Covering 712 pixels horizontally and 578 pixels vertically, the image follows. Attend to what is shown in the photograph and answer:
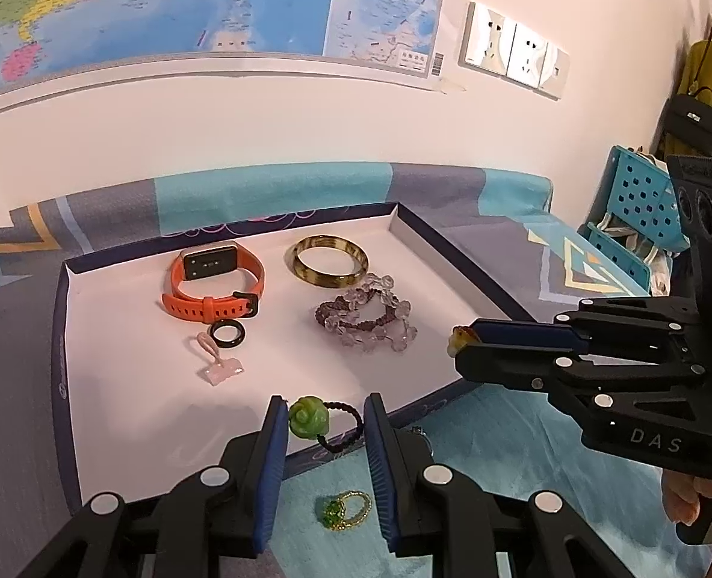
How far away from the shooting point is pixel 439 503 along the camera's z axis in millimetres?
70

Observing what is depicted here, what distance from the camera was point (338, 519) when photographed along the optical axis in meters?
0.142

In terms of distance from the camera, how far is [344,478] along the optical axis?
16.6 centimetres

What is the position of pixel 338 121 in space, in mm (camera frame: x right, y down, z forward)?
(-15, -174, 357)

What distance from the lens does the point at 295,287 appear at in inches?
10.53

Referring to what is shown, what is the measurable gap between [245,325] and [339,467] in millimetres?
109

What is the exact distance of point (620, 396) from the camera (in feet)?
0.325

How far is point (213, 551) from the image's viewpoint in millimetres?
56

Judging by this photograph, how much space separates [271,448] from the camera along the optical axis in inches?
3.54

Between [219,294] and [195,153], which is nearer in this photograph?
[219,294]

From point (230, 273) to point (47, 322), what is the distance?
0.144m

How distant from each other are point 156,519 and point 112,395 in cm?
13.7

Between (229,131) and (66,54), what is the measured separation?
17.3 centimetres

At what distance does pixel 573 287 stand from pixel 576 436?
0.665 feet

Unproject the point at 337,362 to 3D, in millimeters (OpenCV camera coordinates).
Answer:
(-11, 45, 221)

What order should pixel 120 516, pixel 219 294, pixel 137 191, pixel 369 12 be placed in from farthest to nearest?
pixel 369 12 → pixel 137 191 → pixel 219 294 → pixel 120 516

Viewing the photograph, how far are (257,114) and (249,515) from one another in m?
0.330

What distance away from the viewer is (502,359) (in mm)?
145

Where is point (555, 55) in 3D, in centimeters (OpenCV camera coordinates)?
(31.8, -36.6, 43.0)

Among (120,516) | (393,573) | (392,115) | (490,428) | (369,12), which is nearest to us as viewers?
(120,516)

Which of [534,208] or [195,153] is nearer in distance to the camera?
[195,153]

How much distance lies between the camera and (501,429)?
0.205 meters

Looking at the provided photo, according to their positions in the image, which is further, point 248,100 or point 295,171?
point 295,171
